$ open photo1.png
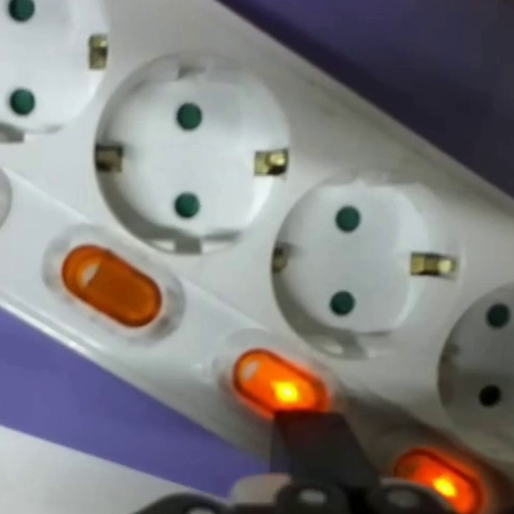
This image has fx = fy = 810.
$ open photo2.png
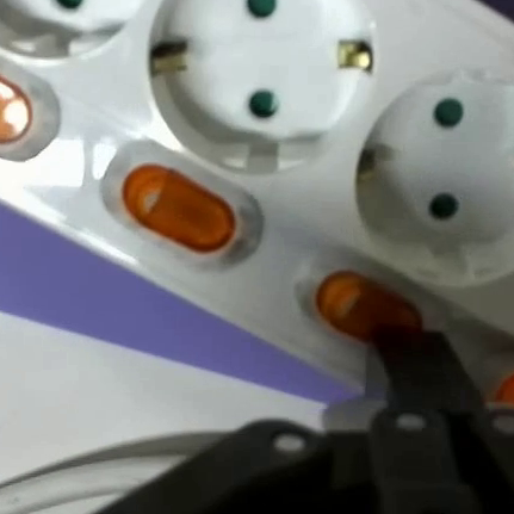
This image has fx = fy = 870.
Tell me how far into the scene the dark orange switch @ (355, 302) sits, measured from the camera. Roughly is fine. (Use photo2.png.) 7 in.
